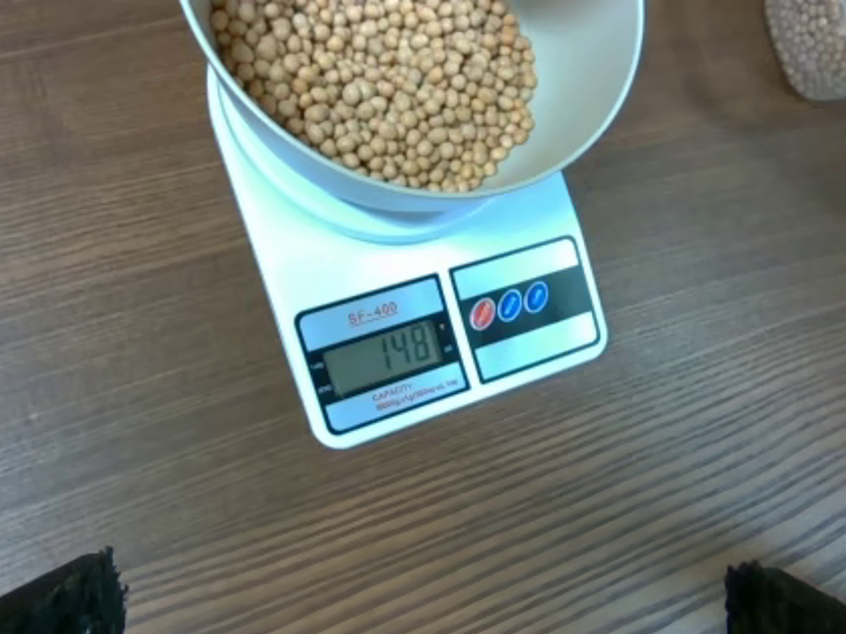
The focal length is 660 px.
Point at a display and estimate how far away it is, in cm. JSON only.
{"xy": [395, 353], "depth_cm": 29.2}
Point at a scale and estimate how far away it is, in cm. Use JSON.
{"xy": [436, 304], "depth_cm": 29.8}
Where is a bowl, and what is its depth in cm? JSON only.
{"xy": [585, 33], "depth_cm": 26.9}
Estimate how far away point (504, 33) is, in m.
0.286
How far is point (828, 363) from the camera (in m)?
0.382
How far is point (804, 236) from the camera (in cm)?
38.7
